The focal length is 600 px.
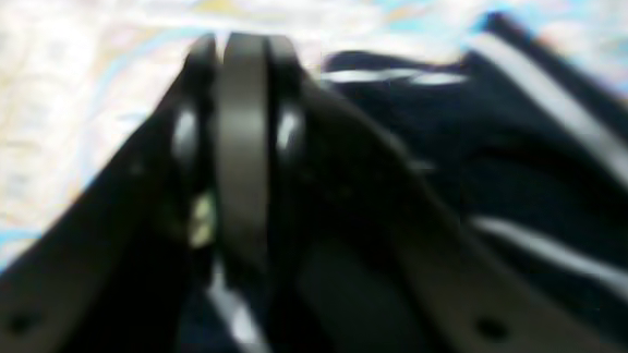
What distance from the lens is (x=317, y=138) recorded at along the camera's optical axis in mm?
91

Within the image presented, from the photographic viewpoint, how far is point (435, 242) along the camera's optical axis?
2.82 inches

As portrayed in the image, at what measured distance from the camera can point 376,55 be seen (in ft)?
0.71

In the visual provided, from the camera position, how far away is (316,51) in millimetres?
219

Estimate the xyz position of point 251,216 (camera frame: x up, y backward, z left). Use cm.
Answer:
(-0.6, -9.6, 1.0)

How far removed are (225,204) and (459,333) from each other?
46 mm

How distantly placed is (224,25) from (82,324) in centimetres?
17.8

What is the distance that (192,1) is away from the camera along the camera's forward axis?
223 millimetres

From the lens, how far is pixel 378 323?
2.99 inches

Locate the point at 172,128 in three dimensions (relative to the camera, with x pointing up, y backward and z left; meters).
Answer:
(0.007, -0.090, 0.022)

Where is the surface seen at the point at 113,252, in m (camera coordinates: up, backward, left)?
(-0.009, -0.067, 0.023)

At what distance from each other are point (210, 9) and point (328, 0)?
0.148 feet

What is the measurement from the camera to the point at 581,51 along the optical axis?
0.713 feet

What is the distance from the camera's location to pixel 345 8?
22.1 cm

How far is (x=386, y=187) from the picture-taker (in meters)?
0.08
